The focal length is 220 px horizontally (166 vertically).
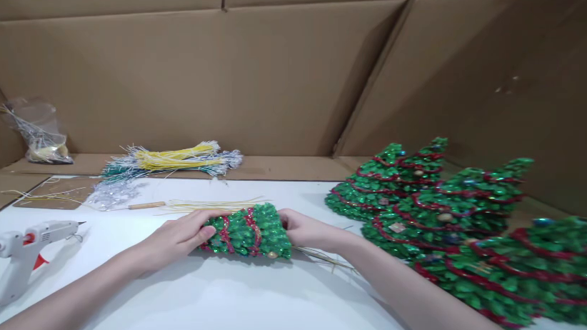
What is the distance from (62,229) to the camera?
20.0 cm

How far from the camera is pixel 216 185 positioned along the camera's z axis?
0.50 meters

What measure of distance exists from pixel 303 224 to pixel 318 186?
0.28 m

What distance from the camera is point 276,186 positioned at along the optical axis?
54.7 centimetres

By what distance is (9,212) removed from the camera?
0.23 metres

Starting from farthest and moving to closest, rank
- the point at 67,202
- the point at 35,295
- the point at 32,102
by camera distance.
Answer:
the point at 32,102, the point at 67,202, the point at 35,295

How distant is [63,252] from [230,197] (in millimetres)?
326

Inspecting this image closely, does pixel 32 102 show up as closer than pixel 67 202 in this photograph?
No

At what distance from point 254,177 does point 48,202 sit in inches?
18.58

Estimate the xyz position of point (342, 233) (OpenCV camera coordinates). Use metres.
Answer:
(0.052, 0.107, 0.311)

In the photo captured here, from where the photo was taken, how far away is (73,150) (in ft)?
1.69

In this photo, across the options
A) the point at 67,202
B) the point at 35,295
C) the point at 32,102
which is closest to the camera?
the point at 35,295

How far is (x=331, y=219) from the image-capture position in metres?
0.47

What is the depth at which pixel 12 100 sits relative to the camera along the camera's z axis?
0.37 m

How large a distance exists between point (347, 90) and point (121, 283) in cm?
69.9

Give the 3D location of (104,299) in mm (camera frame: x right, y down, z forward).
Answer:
(-177, 185, 163)

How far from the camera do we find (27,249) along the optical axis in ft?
0.49

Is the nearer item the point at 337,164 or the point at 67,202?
the point at 67,202

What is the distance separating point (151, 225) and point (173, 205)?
72 millimetres

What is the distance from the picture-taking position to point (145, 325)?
18.5 cm

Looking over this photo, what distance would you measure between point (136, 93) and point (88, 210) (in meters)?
0.43

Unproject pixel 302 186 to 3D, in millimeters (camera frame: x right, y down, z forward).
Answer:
(18, 65, 571)

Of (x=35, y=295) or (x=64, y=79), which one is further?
(x=64, y=79)
